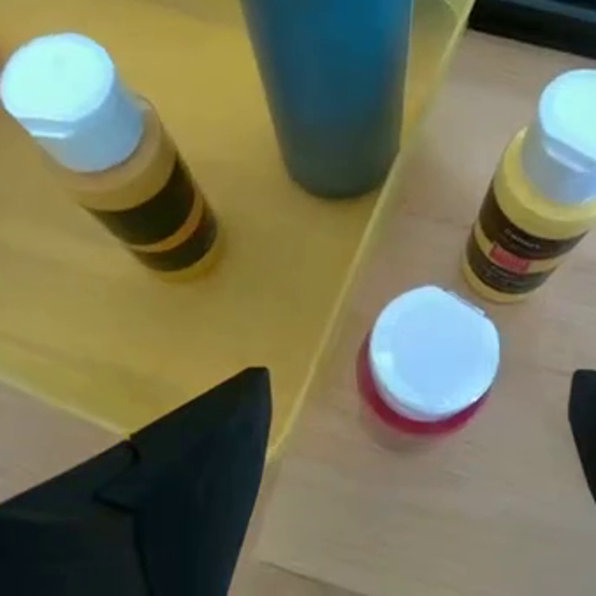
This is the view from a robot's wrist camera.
Which way the red paint bottle moves to reach the yellow tray near [27, 319], left or right in the image: left.
Pushing the yellow tray near [27, 319] to the red paint bottle moves it, in depth from the camera, closer
